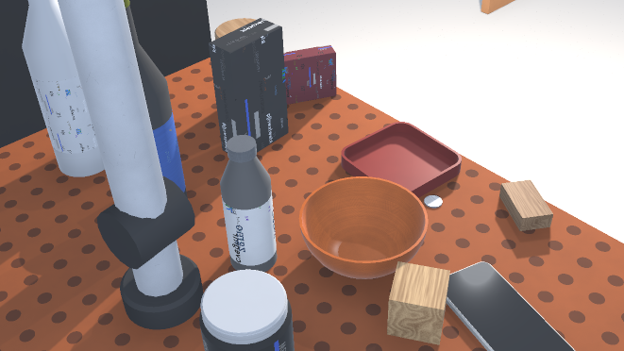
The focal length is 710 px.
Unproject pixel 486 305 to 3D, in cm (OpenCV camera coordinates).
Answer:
(18.0, 13.4, 74.9)

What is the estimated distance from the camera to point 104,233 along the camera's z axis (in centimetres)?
69.4

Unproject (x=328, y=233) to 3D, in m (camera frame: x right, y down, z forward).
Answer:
(0.019, 0.068, 0.833)

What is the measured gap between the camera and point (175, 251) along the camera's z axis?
2.355 ft

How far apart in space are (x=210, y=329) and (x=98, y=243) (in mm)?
287

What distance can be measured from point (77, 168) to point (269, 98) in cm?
27.3

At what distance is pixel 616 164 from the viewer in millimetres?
2431

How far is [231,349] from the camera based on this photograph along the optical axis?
61.6cm

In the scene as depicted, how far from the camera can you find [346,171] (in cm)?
94.0

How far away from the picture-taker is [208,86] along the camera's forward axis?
1118mm

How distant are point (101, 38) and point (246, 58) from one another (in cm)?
34.3

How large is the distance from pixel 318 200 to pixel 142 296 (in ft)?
0.749

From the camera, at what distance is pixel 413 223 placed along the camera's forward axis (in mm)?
813

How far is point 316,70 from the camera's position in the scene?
41.22 inches

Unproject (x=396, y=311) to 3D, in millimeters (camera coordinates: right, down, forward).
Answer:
(82, 134, 708)

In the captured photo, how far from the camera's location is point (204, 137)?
1.011 m
